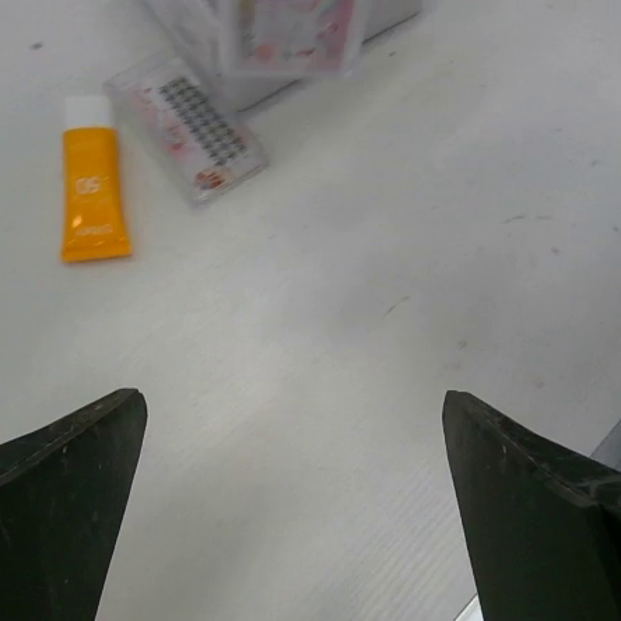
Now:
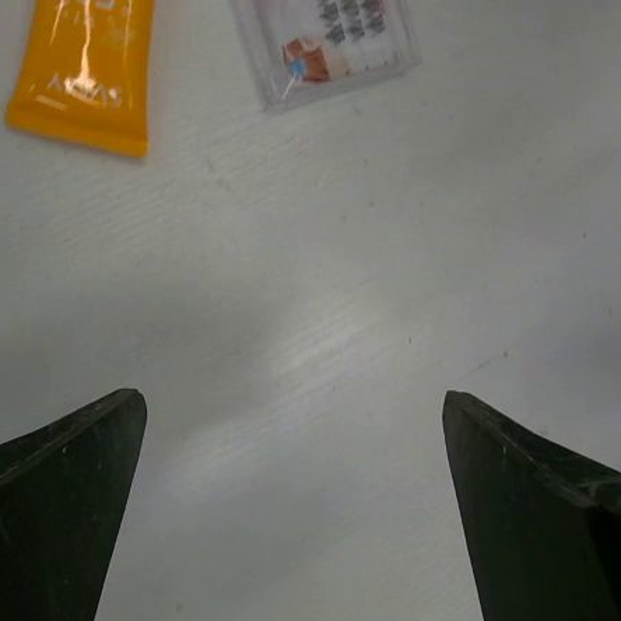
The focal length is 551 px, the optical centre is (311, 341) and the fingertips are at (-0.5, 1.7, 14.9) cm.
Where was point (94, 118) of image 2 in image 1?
[101, 241]
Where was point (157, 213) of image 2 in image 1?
[146, 282]
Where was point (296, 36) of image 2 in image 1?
[199, 170]
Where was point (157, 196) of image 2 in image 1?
[144, 273]
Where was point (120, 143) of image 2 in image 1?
[118, 250]
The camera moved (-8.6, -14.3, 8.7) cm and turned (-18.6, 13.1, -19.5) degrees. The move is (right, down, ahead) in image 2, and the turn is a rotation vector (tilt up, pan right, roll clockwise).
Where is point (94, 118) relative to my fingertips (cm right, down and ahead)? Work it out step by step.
Match in image 1: (101, 241)
Lens distortion: small
Without the rotation = (101, 241) rotated by (18.6, -13.1, 19.5) degrees = (-10, -103)
Shift in y = -103 - 118 = -221 px
Pixels from centre = -103 - 341 = -444 px
Depth = (focal length * move down - pixels from centre * move ahead) / shift = (551 * (-14.3) - (-444) * 8.7) / (-221) = (-7879.3 - (-3862.8)) / (-221) = -4016.5 / (-221) = 18.2 cm
Right of the camera = (x - centre x) * depth / focal length = (94 - 311) * 18.2 / 551 = -7.2 cm
Down from the camera = (y - centre y) * depth / focal length = (118 - 341) * 18.2 / 551 = -7.4 cm
From the fingertips = (right, down, depth) - fingertips = (-7.2, -7.4, 18.2) - (-0.5, 1.7, 14.9) = (-6.7, -9.1, 3.3) cm
Is that point where the fingertips would close? no
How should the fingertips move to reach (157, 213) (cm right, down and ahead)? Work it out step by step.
Match in image 1: (146, 282)
Lens distortion: small
Without the rotation = (146, 282) rotated by (18.6, -13.1, 19.5) degrees = (39, -19)
Shift in y = -19 - 213 = -232 px
Pixels from centre = -19 - 341 = -360 px
Depth = (focal length * move down - pixels from centre * move ahead) / shift = (551 * (-14.3) - (-360) * 8.7) / (-232) = (-7879.3 - (-3132)) / (-232) = -4747.3 / (-232) = 20.5 cm
Right of the camera = (x - centre x) * depth / focal length = (157 - 311) * 20.5 / 551 = -5.7 cm
Down from the camera = (y - centre y) * depth / focal length = (213 - 341) * 20.5 / 551 = -4.8 cm
From the fingertips = (right, down, depth) - fingertips = (-5.7, -4.8, 20.5) - (-0.5, 1.7, 14.9) = (-5.2, -6.5, 5.6) cm
Is that point where the fingertips would close? no
